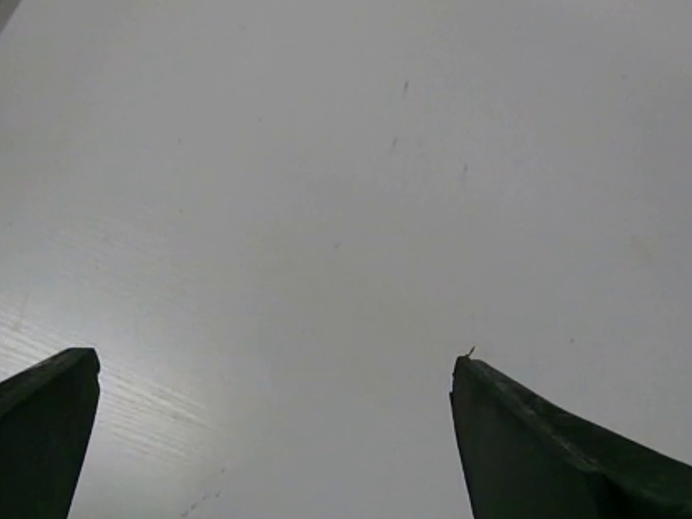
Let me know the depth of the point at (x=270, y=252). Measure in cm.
around 47.3 cm
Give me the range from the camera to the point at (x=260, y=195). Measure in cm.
around 48.5 cm
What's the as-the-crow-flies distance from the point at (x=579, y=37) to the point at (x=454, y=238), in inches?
around 9.9 in
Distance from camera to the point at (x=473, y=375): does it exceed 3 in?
yes
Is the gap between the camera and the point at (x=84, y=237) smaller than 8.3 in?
no
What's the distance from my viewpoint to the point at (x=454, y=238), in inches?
around 20.6 in
